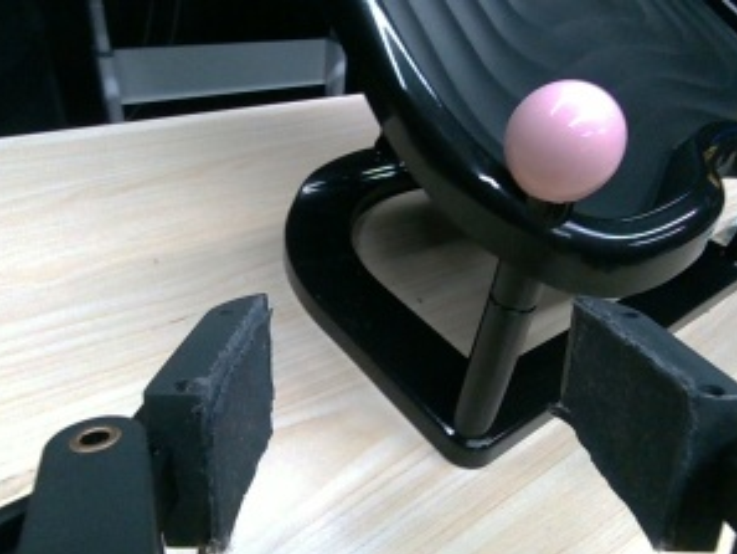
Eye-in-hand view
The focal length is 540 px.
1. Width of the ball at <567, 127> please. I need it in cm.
The ball at <567, 127>: about 3.1 centimetres.
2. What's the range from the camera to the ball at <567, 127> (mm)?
It's 137 millimetres away.
